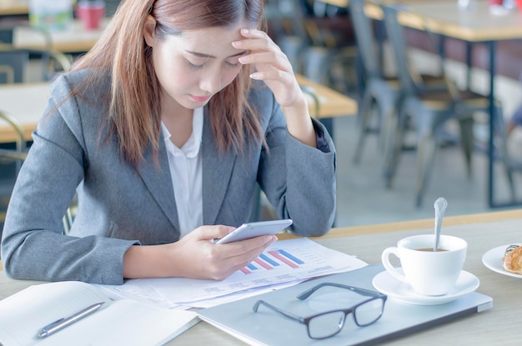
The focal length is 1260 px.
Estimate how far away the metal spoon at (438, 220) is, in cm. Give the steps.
Edge pixels: (439, 197), (438, 251)
Actual size parallel to the image plane ≈ 7.8 cm
Apparent size = √((439 - 438)² + (251 - 197)²) = 54 px
Depth = focal length × actual size / apparent size = 1260 × 7.8 / 54 = 182.0 cm
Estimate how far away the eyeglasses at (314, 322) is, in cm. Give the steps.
Edge pixels: (252, 309), (386, 296)
Actual size parallel to the image plane ≈ 18.4 cm
Apparent size = √((386 - 252)² + (309 - 296)²) = 135 px
Depth = focal length × actual size / apparent size = 1260 × 18.4 / 135 = 171.7 cm
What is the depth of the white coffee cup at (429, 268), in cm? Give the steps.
Edge pixels: (381, 258), (466, 258)
Actual size parallel to the image plane ≈ 11.8 cm
Apparent size = 466 - 381 = 85 px
Depth = focal length × actual size / apparent size = 1260 × 11.8 / 85 = 174.9 cm
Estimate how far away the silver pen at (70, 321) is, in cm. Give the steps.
Edge pixels: (35, 337), (104, 302)
Actual size parallel to the image plane ≈ 10.6 cm
Apparent size = √((104 - 35)² + (337 - 302)²) = 77 px
Depth = focal length × actual size / apparent size = 1260 × 10.6 / 77 = 173.5 cm
